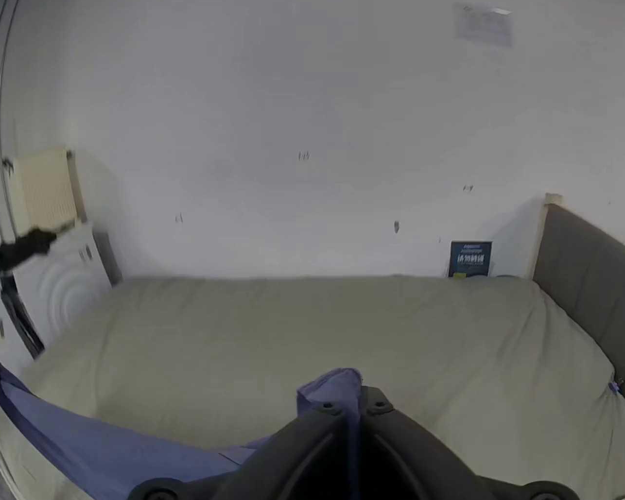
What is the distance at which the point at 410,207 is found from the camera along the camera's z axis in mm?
994

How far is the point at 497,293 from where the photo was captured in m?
0.801

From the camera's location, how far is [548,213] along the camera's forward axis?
755 millimetres

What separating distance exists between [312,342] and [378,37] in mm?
1044

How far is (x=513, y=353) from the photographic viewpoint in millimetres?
536

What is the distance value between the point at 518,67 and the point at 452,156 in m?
0.458

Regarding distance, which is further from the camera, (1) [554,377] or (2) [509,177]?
(2) [509,177]

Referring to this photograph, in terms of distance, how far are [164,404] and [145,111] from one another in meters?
1.233

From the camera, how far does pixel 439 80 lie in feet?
2.605

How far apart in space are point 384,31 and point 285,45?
360 mm

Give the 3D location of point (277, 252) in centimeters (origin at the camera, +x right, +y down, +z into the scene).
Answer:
(-15.3, 1.1, 119.3)

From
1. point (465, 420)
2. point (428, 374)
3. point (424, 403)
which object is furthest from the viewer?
point (428, 374)

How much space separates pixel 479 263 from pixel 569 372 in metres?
0.642

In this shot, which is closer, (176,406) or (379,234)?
(176,406)

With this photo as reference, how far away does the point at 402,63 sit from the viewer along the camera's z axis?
0.804 meters

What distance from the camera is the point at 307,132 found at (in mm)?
981

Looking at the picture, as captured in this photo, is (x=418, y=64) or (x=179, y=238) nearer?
(x=418, y=64)

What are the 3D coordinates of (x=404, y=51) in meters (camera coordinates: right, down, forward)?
(0.288, -0.713, 0.785)

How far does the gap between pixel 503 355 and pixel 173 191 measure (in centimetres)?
142.3

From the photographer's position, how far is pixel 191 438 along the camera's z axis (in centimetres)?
48.1

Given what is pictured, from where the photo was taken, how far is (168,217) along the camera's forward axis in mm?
1264

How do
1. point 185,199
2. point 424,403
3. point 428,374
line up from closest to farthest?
point 424,403, point 428,374, point 185,199

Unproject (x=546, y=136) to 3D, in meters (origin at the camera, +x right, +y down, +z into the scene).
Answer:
(0.857, -0.463, 0.732)
